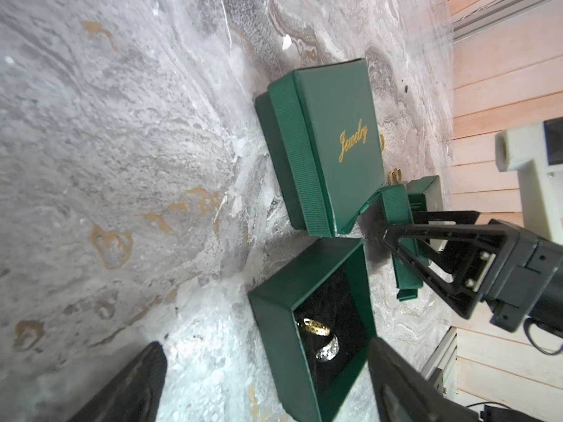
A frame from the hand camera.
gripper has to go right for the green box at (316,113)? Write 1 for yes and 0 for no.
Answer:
1
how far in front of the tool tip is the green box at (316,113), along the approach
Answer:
Approx. 0.064 meters
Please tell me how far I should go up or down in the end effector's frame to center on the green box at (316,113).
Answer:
Up 0.077 meters
